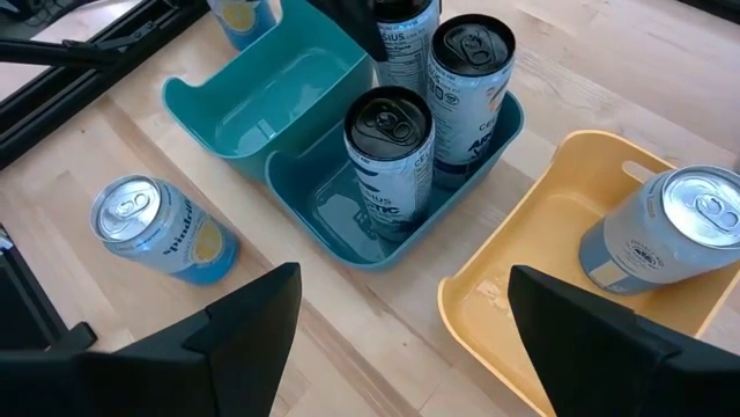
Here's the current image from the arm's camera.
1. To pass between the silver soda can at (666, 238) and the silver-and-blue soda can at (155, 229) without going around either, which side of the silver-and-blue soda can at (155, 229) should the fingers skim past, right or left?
right
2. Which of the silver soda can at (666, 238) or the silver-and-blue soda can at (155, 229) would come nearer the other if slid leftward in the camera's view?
the silver soda can
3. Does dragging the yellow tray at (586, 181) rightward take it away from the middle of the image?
yes
